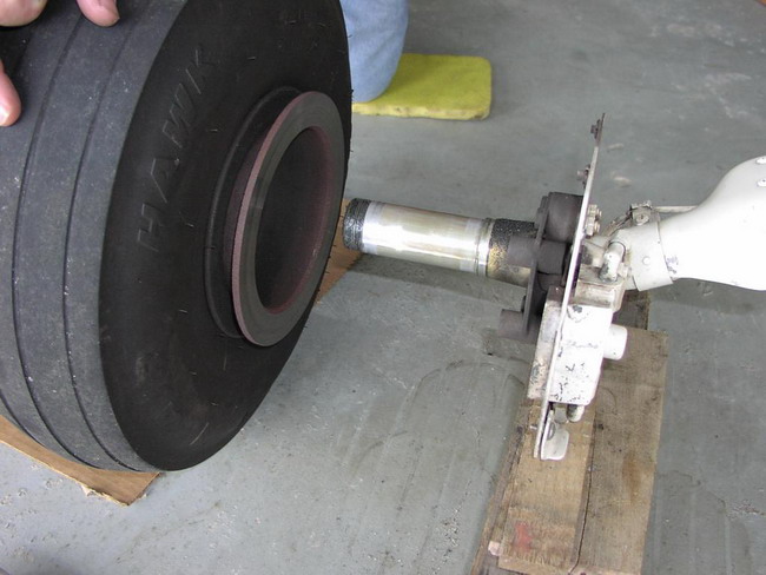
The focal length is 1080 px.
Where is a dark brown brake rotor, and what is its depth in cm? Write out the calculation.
Position in the image: (288, 217)
Edges: (257, 344), (316, 92)
Apparent span = sqrt((316 - 257)**2 + (344 - 92)**2) = 259 px
Physical span ~ 18.7 cm
Distance = focal length * physical span / apparent span = 1080 * 18.7 / 259 = 78.0 cm
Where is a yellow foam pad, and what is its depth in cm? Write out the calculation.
Position in the image: (435, 88)
Edges: (354, 104), (490, 81)
Apparent span = sqrt((490 - 354)**2 + (104 - 81)**2) = 138 px
Physical span ~ 14.8 cm
Distance = focal length * physical span / apparent span = 1080 * 14.8 / 138 = 115.8 cm
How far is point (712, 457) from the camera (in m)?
0.82
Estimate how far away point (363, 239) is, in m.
0.82
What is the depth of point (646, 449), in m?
0.76
